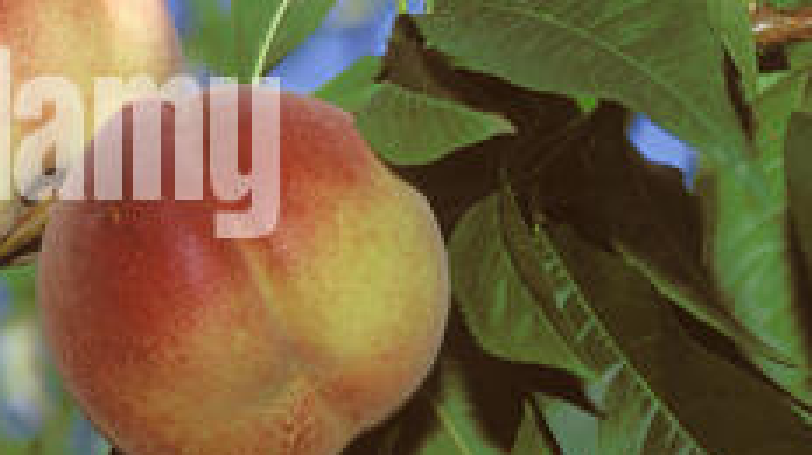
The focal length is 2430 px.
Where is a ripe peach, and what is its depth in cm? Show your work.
Position in the image: (243, 302)
Endpoints: (50, 344), (442, 253)
Apparent size = √((442 − 50)² + (344 − 253)²) = 402 px
True size ≈ 7.2 cm
Distance from the camera = focal length × true size / apparent size = 2430 × 7.2 / 402 = 43.5 cm
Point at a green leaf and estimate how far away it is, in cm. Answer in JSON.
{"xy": [596, 36], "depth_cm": 38.4}
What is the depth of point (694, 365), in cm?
42.0
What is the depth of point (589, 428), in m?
0.427
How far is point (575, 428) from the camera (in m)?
0.428
